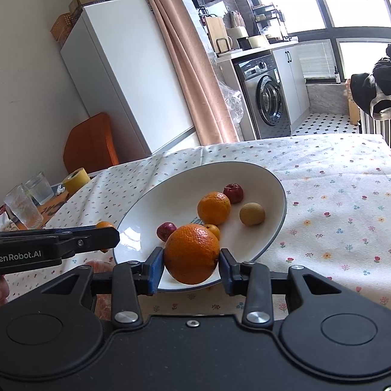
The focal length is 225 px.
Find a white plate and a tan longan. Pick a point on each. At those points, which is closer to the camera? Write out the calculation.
White plate: at (255, 178), depth ~ 27.5 cm
Tan longan: at (251, 213), depth ~ 23.5 cm
Compare the depths: 23.5 < 27.5
Closer: tan longan
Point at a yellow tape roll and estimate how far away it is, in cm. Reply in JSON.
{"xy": [76, 180], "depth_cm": 57.2}
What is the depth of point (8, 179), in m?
1.008
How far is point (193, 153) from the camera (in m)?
0.500
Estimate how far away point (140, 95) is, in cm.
98.6
